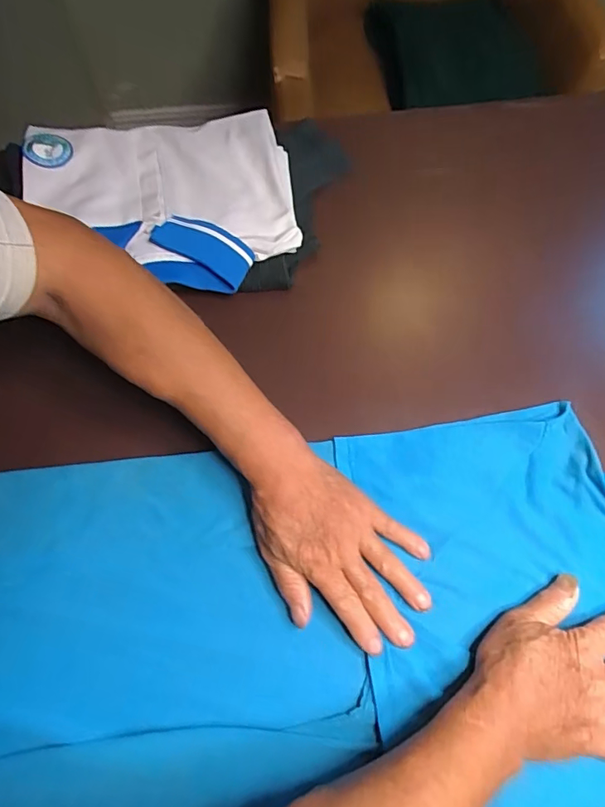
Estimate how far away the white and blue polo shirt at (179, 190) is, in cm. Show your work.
Opposite edges: (22, 199), (291, 181)
Real size: about 30.3 cm
Size in the image = sqrt((291 - 22)^2 + (199 - 181)^2) = 270 px
Focal length: about 490 px
Distance from the camera = focal length * real size / size in the image = 490 * 30.3 / 270 = 55.0 cm
